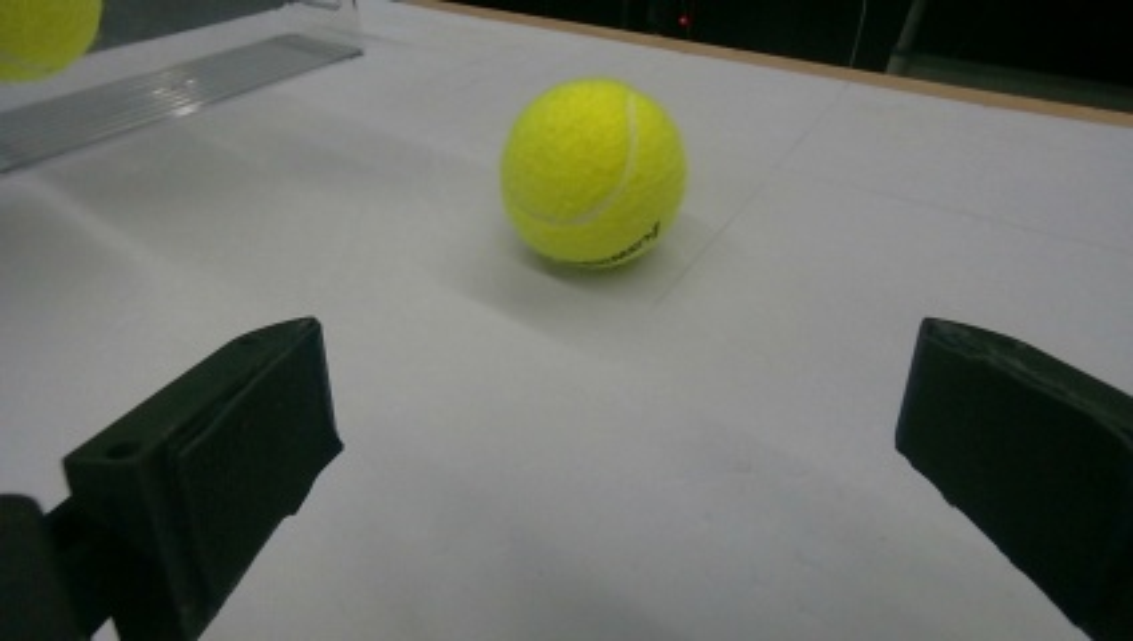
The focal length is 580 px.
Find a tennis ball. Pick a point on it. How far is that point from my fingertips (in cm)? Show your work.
Where the fingertips would meet: pixel (611, 365), depth ≈ 11.2 cm
Tennis ball: pixel (591, 164), depth ≈ 17.8 cm
Ahead = object depth - fingertip depth = 17.8 - 11.2 = 6.6 cm
Right of the fingertips ≈ -0.1 cm
Down from the fingertips ≈ -5.7 cm
Total distance = sqrt(ahead^2 + right^2 + down^2) = sqrt(6.6^2 + (-0.1)^2 + (-5.7)^2) = 8.7 cm
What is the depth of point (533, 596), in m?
0.13
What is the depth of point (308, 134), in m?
0.32
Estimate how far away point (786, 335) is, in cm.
19.4
